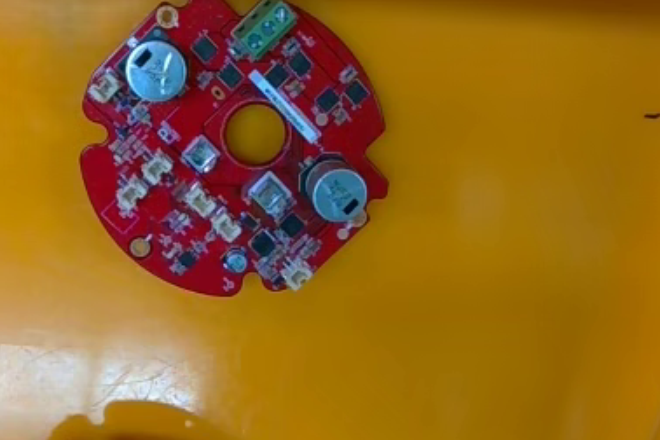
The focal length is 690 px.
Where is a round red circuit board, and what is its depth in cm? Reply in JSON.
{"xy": [173, 189], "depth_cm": 21.0}
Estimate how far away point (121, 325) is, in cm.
24.6
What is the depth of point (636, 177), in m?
0.223
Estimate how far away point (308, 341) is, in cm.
24.9
